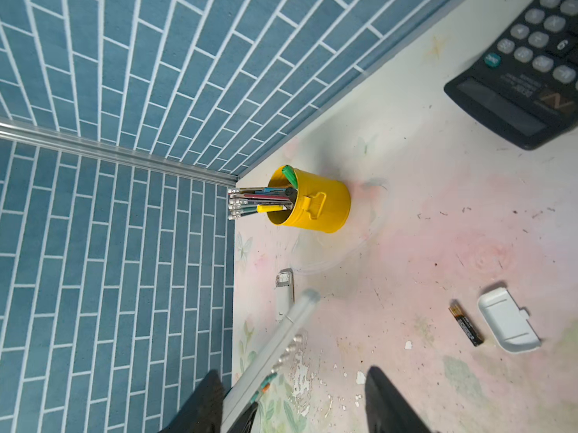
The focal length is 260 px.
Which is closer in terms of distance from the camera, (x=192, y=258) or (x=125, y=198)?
(x=125, y=198)

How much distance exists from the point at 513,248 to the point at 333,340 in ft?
0.95

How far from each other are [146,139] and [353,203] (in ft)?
1.89

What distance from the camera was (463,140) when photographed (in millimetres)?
326

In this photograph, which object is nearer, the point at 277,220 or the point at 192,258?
the point at 277,220

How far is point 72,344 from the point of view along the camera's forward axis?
0.61m

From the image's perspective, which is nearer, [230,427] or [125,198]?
[230,427]

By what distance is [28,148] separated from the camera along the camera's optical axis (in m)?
0.65

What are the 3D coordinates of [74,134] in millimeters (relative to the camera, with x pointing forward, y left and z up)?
(680, 544, 194)

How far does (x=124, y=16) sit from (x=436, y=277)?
554 millimetres

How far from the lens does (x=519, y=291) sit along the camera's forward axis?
260 mm

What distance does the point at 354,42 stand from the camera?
0.45 meters

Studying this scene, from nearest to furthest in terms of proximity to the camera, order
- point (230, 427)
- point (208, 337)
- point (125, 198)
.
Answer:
point (230, 427) < point (125, 198) < point (208, 337)

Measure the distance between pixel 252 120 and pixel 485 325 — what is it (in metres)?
0.57

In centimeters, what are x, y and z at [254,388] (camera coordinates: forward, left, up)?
(18.3, 2.5, -11.6)

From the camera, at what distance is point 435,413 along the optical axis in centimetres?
30.2

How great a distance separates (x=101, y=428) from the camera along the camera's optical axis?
1.992 ft

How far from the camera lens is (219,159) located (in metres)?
0.82

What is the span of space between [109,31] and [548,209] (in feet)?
2.01

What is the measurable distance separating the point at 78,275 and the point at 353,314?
2.197 feet

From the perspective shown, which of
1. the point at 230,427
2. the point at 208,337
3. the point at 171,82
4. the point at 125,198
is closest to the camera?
the point at 230,427

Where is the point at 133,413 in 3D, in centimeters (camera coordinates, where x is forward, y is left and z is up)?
(64.7, 39.9, -47.1)

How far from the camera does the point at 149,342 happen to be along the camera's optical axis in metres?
0.70
